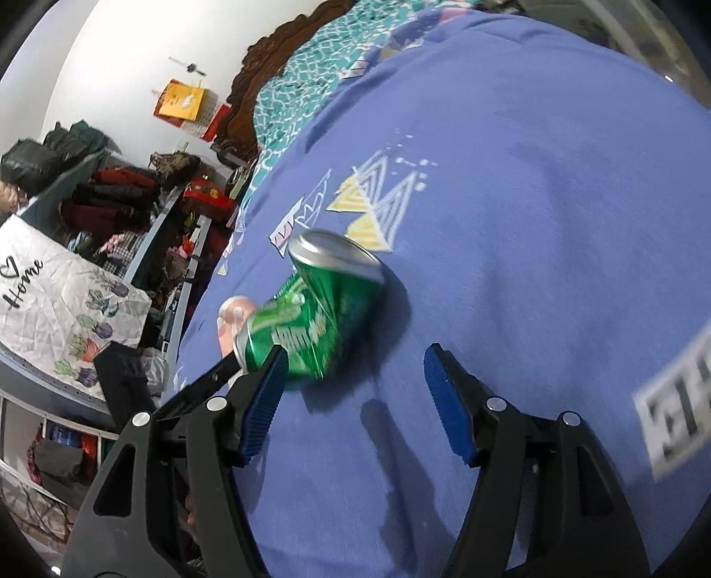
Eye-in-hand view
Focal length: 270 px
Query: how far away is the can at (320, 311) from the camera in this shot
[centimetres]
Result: 14.8 cm
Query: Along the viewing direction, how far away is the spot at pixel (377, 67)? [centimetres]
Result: 35.9 cm
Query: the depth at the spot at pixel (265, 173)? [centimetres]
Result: 86.6 cm
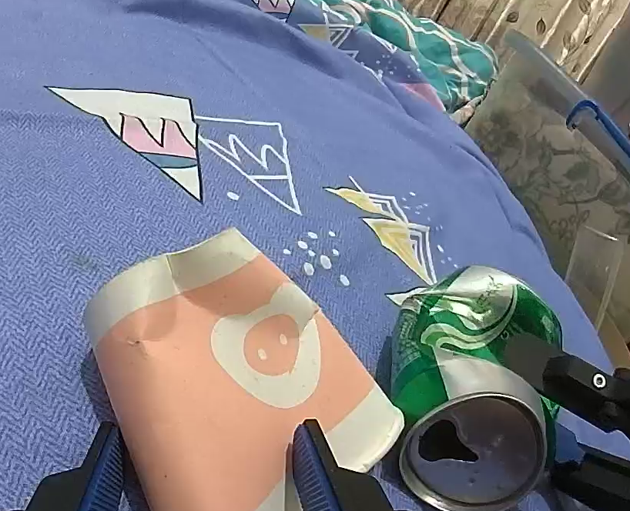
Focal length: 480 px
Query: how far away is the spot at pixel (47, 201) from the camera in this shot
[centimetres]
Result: 16.0 cm
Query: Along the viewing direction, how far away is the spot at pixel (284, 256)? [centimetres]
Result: 21.2 cm
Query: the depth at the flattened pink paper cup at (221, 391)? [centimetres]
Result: 10.6 cm
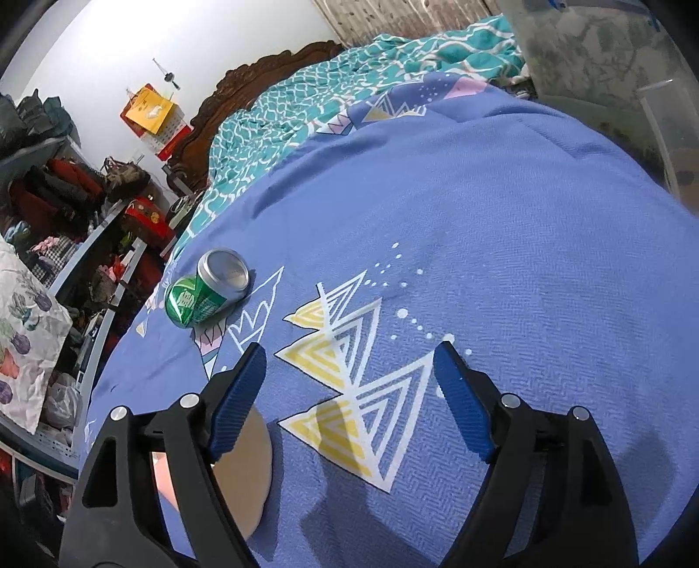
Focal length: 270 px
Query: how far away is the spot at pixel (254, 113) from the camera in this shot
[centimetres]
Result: 153.9 cm
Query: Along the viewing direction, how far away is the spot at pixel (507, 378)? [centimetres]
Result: 9.6 cm
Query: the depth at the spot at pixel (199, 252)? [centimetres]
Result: 43.7 cm
